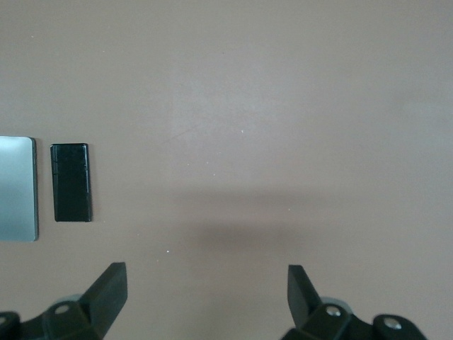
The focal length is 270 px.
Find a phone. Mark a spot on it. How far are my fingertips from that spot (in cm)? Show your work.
Where the fingertips would meet: pixel (210, 270), depth ≈ 16.4 cm
Phone: pixel (71, 183), depth ≈ 54.6 cm
Ahead = object depth - fingertip depth = 54.6 - 16.4 = 38.2 cm
Right of the fingertips ≈ -30.5 cm
Down from the fingertips ≈ -3.6 cm
Straight-line distance = √(ahead² + right² + down²) = √(38.2² + (-30.5)² + (-3.6)²) = 49.0 cm
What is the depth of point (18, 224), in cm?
55.7
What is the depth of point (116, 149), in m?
0.542
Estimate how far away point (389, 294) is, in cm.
55.3
